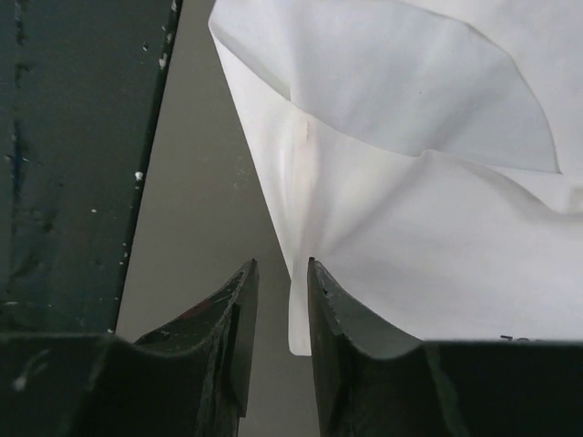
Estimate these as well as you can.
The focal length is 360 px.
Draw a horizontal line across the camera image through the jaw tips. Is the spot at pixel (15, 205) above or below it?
above
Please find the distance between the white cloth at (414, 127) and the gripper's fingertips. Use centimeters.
roughly 8.0 centimetres
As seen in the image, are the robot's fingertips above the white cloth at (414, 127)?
no
